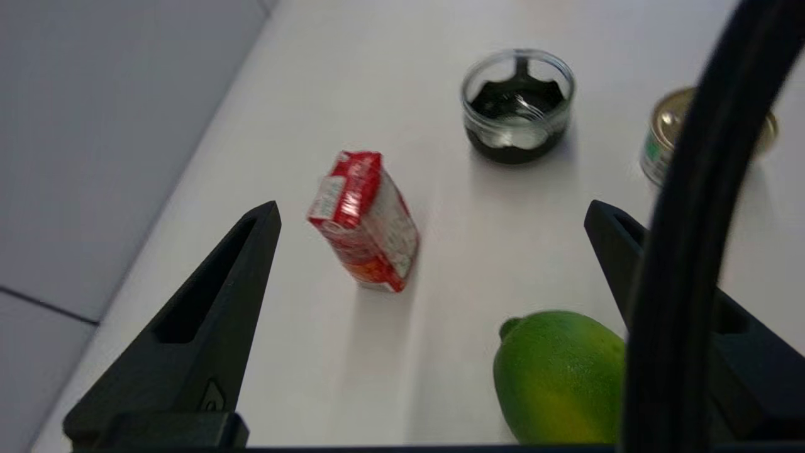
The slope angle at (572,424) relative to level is 33°.
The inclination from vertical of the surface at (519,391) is 42°.
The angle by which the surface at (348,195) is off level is 8°.
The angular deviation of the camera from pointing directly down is 35°.
